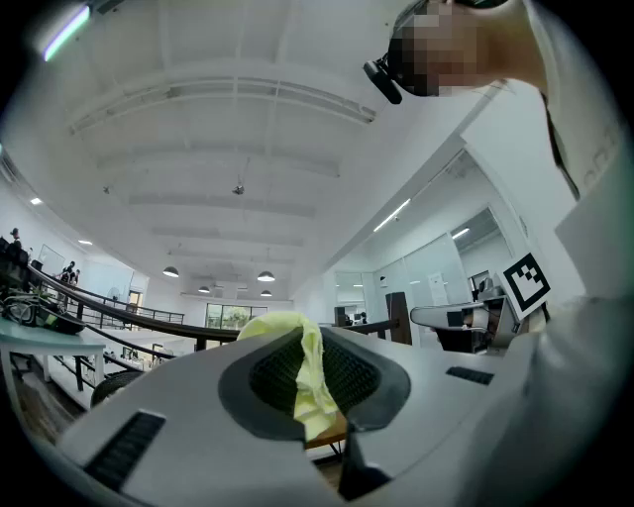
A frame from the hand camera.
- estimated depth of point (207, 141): 189 cm.
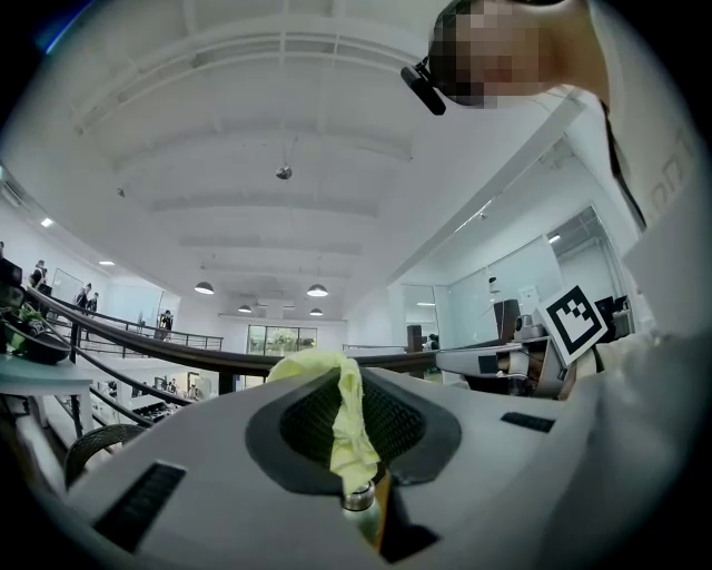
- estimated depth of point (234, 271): 467 cm.
